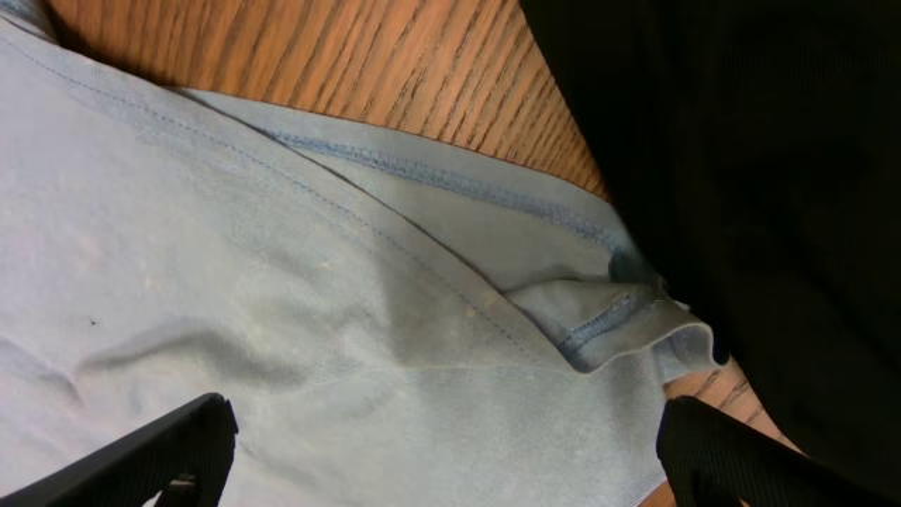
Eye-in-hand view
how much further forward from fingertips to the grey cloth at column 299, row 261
About 8.0 cm
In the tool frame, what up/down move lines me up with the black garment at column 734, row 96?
5.8 cm up
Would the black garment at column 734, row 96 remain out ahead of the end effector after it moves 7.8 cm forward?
No
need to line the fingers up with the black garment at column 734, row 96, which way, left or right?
Right
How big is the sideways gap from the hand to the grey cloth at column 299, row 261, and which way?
5.5 cm left
